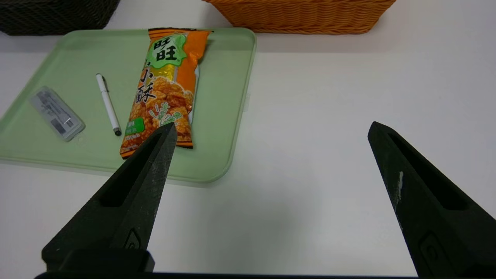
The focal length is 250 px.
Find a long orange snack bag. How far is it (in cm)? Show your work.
Position in the image: (162, 89)
Endpoints: (136, 90), (193, 98)
Apparent span = √((193 − 136)² + (98 − 90)²) = 58 px
Physical span ≈ 7.1 cm
Distance from the camera = focal length × physical span ÷ apparent span = 250 × 7.1 ÷ 58 = 30.6 cm
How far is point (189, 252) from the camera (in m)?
0.265
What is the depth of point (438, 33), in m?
0.359
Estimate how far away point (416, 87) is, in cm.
32.2
